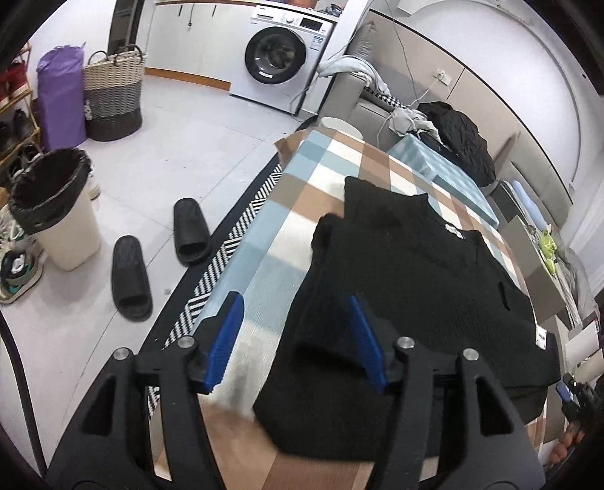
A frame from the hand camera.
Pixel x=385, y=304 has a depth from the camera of 7.9 inches.
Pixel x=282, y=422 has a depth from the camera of 4.6 inches.
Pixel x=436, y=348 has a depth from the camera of 7.2 inches.
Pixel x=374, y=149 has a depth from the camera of 20.3 inches.
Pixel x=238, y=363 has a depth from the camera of 5.8 inches.
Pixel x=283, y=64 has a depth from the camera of 61.8 inches.
